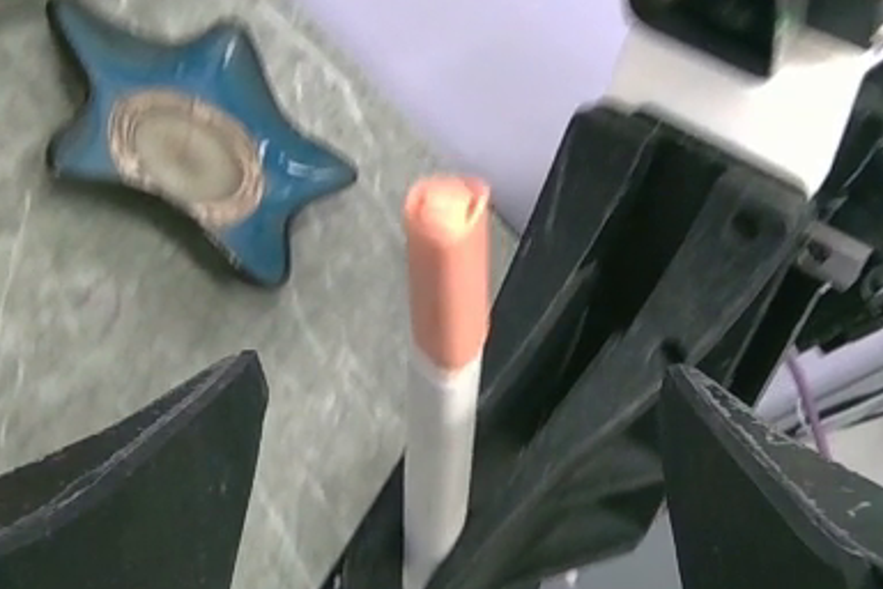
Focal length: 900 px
Give me the fingertip distance to the salmon-pink pen cap. I need it in cm. A rough figure will do. Return JSON. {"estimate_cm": 3}
